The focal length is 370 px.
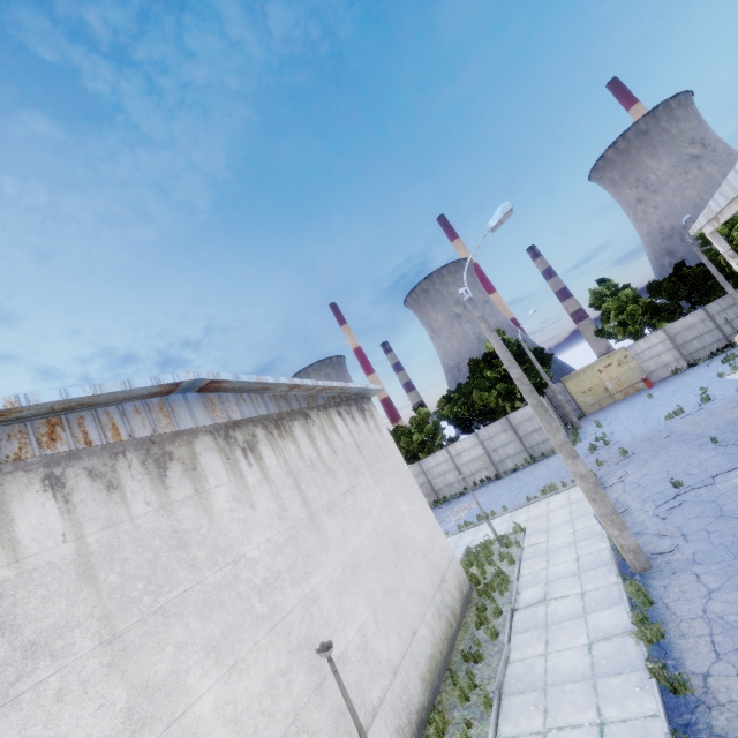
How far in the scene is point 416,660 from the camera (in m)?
9.15

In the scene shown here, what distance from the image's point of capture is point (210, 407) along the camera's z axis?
8.26 metres

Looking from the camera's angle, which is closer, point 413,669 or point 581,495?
point 413,669

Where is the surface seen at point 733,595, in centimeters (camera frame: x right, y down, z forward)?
(728, 452, 736)

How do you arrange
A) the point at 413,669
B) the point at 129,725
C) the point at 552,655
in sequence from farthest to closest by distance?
1. the point at 413,669
2. the point at 552,655
3. the point at 129,725

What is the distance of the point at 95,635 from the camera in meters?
4.78

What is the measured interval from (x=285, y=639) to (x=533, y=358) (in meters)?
29.6

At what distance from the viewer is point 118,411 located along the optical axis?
259 inches

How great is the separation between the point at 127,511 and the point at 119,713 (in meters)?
2.49

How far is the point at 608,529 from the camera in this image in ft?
32.2

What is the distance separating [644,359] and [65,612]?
3863 cm

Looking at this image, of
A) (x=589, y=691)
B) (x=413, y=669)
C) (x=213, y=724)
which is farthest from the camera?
(x=413, y=669)

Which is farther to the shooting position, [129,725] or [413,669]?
[413,669]

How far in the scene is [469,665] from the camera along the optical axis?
31.1ft

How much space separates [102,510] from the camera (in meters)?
5.58

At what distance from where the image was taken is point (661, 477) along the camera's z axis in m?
13.9

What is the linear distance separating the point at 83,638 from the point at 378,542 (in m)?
7.11

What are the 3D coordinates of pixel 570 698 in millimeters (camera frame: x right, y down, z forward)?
(3856, 6308, 7070)

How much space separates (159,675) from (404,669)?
5.88 m

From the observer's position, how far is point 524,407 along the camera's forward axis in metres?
27.9

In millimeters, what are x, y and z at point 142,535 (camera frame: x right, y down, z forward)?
(-3576, 2630, 5824)

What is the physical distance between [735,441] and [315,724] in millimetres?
16573

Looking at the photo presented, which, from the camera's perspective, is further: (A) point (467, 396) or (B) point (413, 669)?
(A) point (467, 396)
